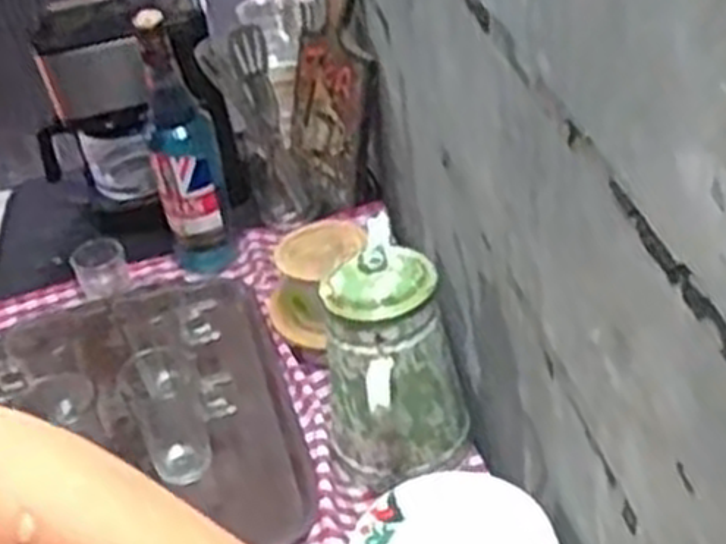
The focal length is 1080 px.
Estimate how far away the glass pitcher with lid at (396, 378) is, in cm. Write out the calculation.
Edge pixels: (367, 237), (421, 475)
Physical size ≈ 21.1 cm
Apparent size = sqrt((421 - 367)^2 + (475 - 237)^2) = 244 px
Distance from the camera = focal length * physical size / apparent size = 1080 * 21.1 / 244 = 93.4 cm
